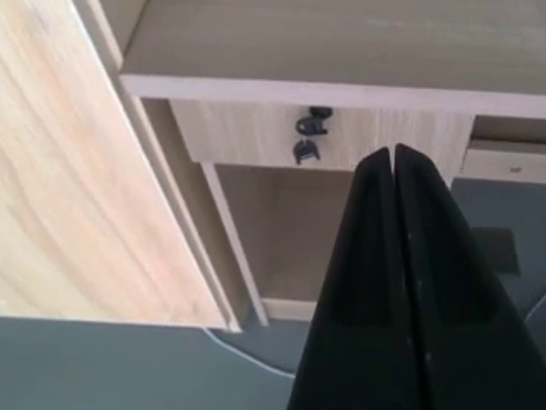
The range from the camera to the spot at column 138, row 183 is 599mm.
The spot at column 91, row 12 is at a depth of 427mm.
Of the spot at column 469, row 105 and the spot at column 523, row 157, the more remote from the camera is the spot at column 523, row 157.
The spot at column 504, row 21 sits 459mm from the camera.
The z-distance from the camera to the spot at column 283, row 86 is 448mm.
